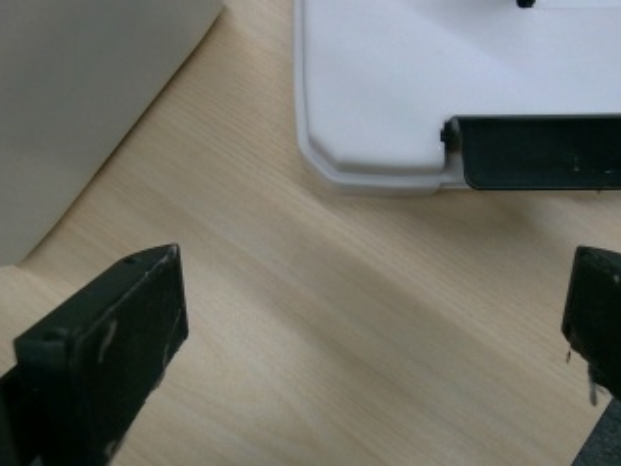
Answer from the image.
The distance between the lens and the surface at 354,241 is 17.9 cm.
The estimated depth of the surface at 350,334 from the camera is 17.5 cm.
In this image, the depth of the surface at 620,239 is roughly 16.7 cm.
